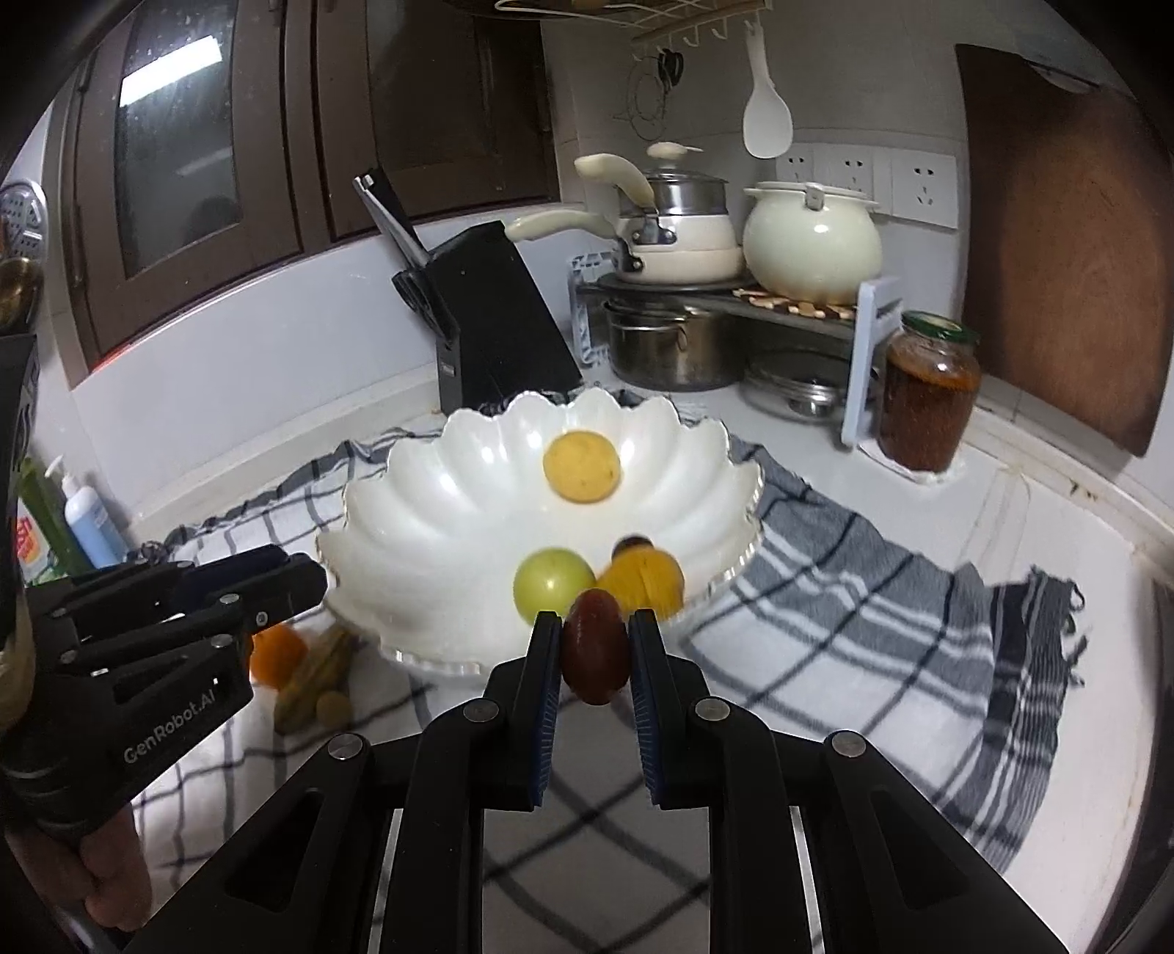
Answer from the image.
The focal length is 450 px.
In the camera's frame, what displacement brings the white scalloped bowl at column 430, row 548 to where the yellow fruit at column 580, row 461 is? Give left/right, up/down and forward/back. Report lengths in millimeters.
Right: 114 millimetres, up: 64 millimetres and forward: 2 millimetres.
Does the yellow fruit at column 580, row 461 have a width above 30 millimetres?
Yes.
Toward the green fruit at column 548, row 581, how far does the white scalloped bowl at column 430, row 548 need to go in each camera direction: left/right, up/down, forward/back? Report lengths in millimeters.
Right: 100 millimetres, down: 8 millimetres and back: 88 millimetres.
